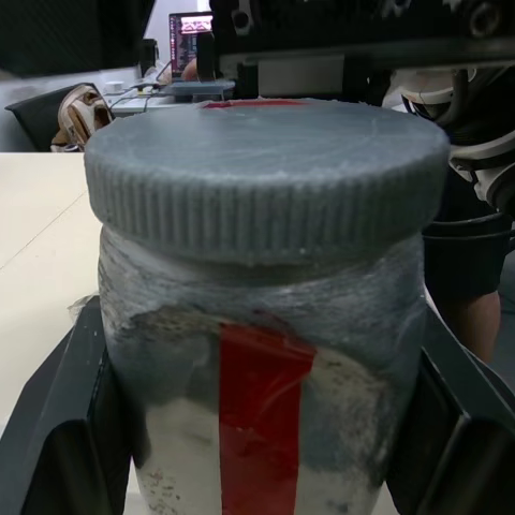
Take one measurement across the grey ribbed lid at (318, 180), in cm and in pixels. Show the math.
Actual size: about 4.8 cm
Edges: (89, 188), (443, 176)
Apparent size = sqrt((443 - 89)^2 + (188 - 176)^2) = 354 px
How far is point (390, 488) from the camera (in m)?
0.07
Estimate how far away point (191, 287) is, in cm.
5.4
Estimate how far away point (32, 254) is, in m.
0.48
